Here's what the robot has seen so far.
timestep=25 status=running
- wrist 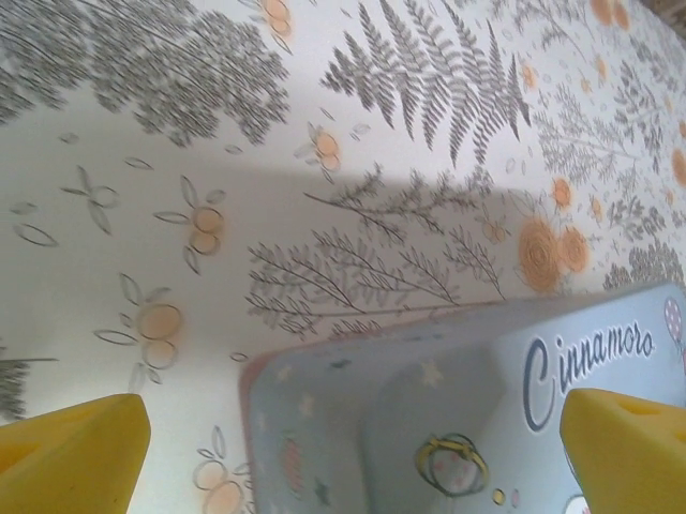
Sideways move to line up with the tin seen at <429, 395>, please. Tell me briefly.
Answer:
It comes to 0.6 inches right.
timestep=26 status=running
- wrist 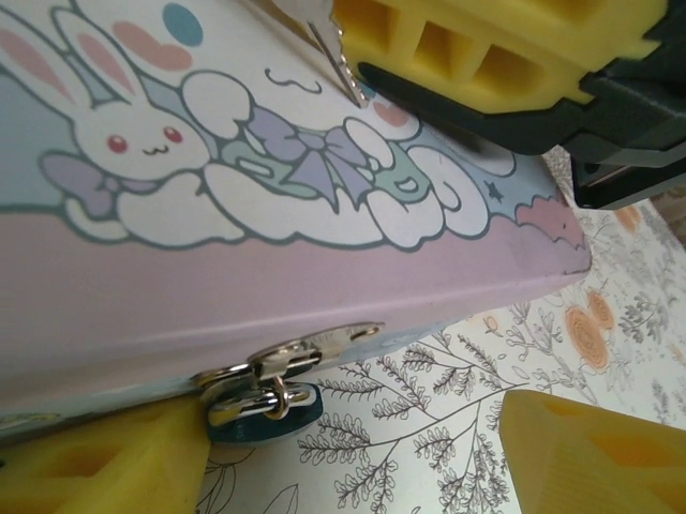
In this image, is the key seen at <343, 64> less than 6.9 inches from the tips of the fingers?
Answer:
Yep.
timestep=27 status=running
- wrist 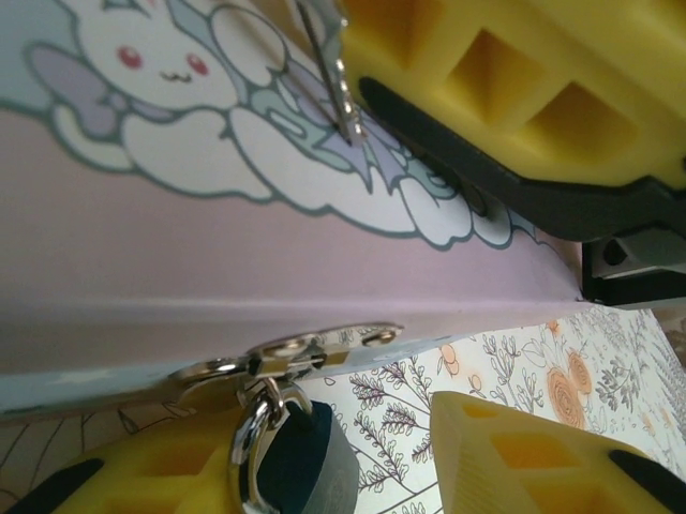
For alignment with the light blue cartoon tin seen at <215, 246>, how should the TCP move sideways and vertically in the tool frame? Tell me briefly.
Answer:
The move is 0.5 inches left and 2.3 inches up.
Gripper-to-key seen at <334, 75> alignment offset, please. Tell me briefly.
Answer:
Go 0.1 inches left and 2.7 inches up.
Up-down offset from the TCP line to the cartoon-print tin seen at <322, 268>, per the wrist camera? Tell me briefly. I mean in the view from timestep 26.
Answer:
Roughly 1.9 inches up.
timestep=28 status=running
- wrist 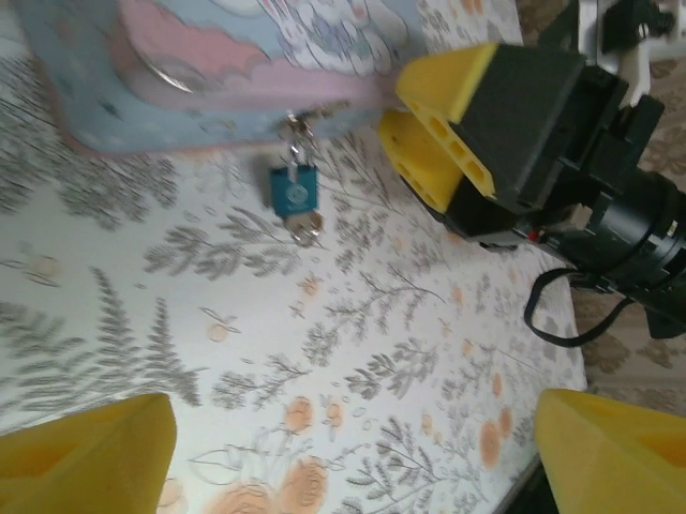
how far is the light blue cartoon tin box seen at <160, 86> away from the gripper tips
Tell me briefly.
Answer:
3.9 inches from the fingertips.
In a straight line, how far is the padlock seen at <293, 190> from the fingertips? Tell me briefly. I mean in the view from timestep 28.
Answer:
Distance is 5.6 inches.
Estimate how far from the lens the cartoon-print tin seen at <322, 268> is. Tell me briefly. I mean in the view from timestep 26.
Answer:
The depth is 2.1 inches.
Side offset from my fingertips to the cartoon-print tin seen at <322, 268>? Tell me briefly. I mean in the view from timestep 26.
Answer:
0.2 inches left or so.
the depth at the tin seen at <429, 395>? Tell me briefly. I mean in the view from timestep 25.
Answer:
The camera is 3.4 inches from the tin seen at <429, 395>.
